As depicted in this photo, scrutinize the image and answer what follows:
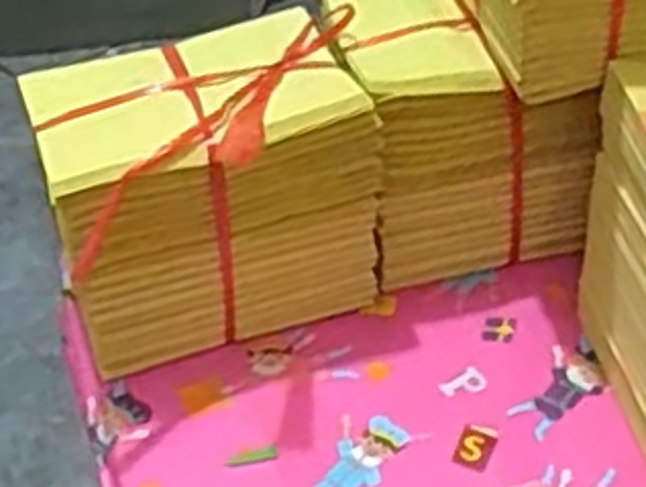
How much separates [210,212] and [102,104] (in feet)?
0.27

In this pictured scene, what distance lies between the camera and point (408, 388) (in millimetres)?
647

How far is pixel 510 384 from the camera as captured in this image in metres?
0.65

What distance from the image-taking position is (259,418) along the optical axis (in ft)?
2.08

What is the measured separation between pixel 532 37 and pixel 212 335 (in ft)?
0.77

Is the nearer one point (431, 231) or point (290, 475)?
point (290, 475)

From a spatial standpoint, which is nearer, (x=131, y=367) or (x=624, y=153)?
(x=624, y=153)

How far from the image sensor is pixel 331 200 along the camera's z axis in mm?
636

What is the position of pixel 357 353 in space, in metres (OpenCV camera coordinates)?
(0.019, 0.061, 0.667)

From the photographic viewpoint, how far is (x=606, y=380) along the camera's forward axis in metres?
0.65

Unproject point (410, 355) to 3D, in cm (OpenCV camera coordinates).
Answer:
(4.8, 6.2, 66.6)

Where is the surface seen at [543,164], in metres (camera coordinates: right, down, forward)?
(0.124, -0.045, 0.675)

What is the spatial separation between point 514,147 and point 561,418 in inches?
5.88

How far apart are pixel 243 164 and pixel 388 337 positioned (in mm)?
139

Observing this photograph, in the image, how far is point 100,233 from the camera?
0.59m

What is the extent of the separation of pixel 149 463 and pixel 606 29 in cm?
31.5

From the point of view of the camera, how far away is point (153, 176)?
59.6 centimetres

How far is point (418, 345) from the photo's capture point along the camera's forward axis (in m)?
0.67

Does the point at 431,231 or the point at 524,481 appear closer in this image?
the point at 524,481

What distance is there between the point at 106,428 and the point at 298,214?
0.15m

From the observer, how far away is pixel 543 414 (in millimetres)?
633
